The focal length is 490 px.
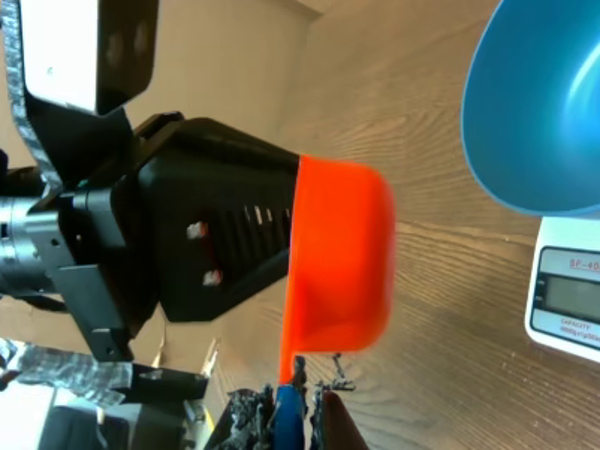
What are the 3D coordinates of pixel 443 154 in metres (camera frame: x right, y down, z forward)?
(0.140, -0.068, 0.476)

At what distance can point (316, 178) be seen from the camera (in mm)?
142

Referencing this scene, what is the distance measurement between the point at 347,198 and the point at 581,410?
0.804ft

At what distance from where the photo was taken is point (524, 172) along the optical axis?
11.01 inches

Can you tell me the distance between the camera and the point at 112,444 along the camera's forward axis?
3.02m

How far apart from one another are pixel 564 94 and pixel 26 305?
863 mm

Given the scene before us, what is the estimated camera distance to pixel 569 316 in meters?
0.29

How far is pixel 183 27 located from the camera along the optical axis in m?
0.90

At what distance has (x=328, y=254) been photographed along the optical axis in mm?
132

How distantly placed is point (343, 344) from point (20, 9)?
0.437ft

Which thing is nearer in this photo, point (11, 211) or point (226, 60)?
point (11, 211)

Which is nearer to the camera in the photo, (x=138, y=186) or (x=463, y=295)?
(x=138, y=186)

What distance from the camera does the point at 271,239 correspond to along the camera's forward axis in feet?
0.59

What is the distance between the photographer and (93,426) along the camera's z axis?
9.925ft

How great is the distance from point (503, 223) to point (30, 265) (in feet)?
1.08

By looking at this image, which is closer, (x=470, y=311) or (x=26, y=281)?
(x=26, y=281)

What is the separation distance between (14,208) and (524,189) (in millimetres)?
247

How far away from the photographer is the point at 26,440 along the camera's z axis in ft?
10.81

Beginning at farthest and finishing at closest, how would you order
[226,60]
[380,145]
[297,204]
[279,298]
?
[226,60] → [279,298] → [380,145] → [297,204]

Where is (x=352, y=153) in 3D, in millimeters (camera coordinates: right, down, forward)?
(71, -97, 659)

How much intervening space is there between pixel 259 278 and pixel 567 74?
0.797 feet

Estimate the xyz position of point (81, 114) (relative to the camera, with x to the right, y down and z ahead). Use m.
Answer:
(-0.076, -0.039, 0.171)

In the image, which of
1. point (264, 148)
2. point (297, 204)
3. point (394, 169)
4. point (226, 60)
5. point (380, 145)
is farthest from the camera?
point (226, 60)
